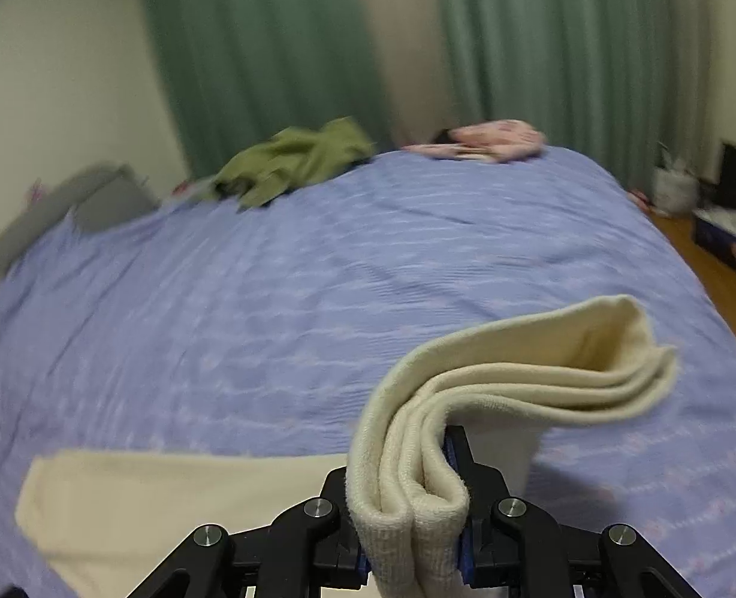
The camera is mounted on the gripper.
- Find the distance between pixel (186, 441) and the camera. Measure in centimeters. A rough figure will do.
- 42 centimeters.
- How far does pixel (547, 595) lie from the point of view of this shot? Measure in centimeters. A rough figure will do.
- 4 centimeters.
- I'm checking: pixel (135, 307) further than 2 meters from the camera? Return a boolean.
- False
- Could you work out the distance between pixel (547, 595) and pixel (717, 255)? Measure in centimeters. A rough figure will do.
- 204 centimeters.
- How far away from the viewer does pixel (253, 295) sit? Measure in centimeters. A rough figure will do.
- 64 centimeters.
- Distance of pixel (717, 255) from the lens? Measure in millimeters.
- 1194 millimeters.
